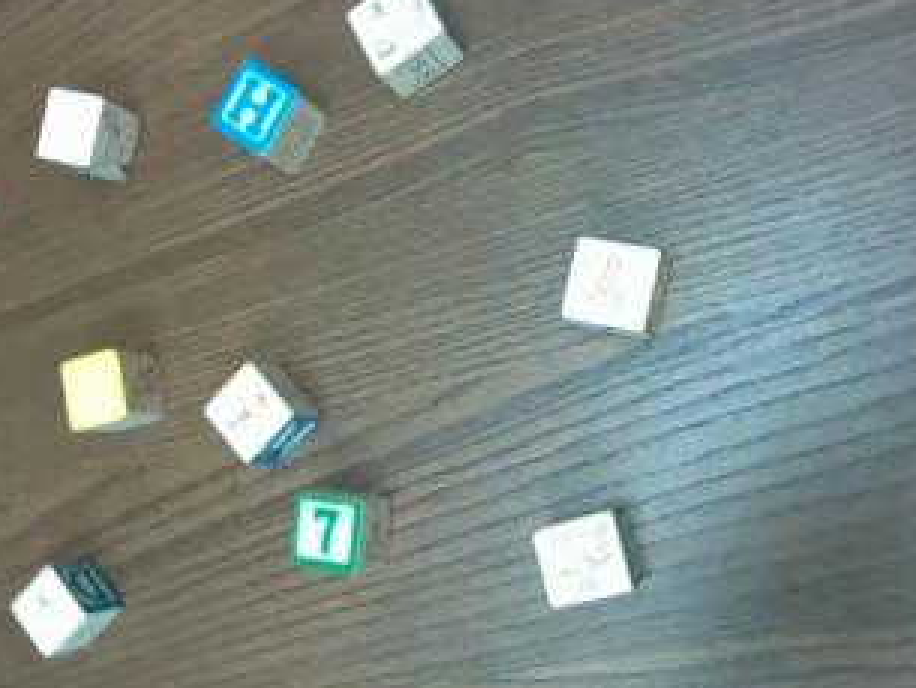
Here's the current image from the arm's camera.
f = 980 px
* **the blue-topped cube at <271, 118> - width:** 0.039 m
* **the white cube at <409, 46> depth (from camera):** 0.372 m
